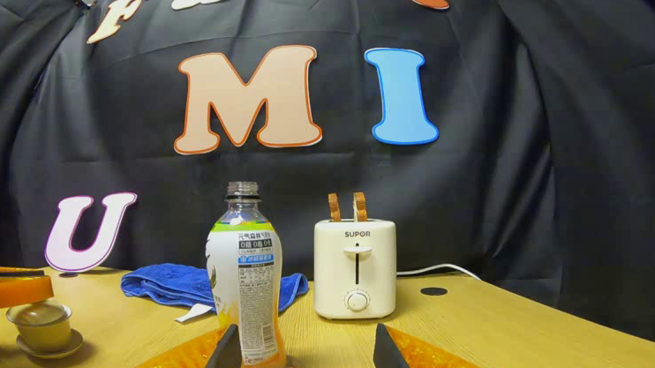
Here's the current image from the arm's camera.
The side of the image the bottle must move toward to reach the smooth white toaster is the right.
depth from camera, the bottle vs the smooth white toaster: closer
